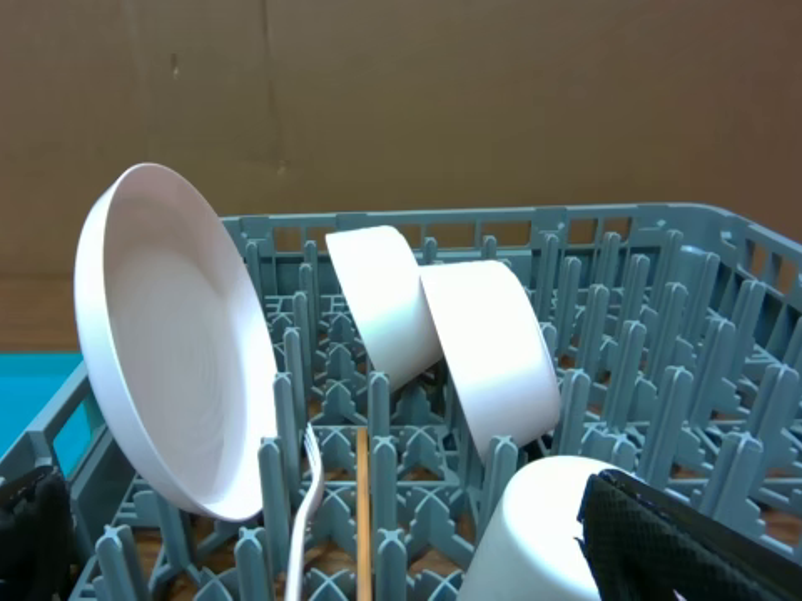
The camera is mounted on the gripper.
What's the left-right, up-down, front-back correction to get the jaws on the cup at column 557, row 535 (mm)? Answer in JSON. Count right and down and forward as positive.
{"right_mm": 69, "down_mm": 62, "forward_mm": 47}
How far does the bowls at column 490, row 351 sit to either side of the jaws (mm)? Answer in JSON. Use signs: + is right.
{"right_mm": 78}
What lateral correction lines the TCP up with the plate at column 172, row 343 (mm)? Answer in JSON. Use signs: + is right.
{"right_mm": -83}
